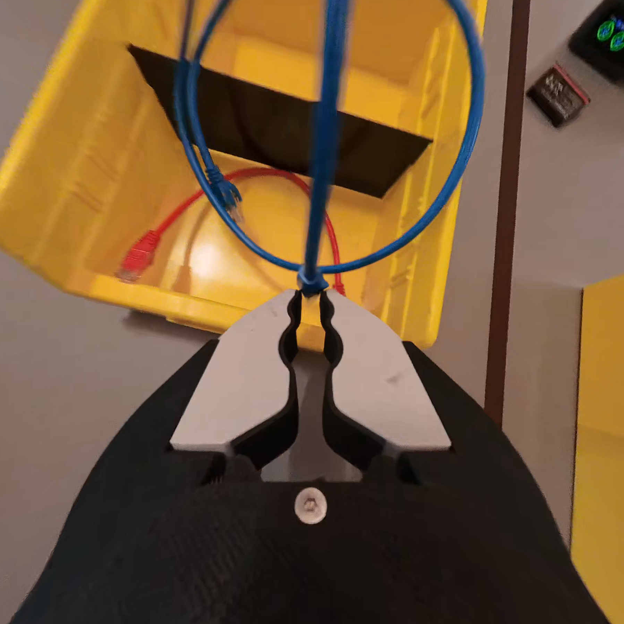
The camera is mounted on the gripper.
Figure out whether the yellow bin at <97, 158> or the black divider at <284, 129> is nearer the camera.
The yellow bin.
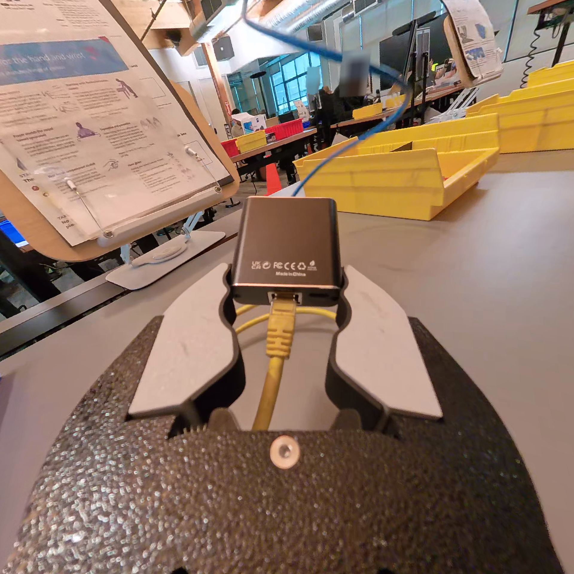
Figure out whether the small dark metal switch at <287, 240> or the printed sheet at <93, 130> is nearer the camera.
The small dark metal switch.
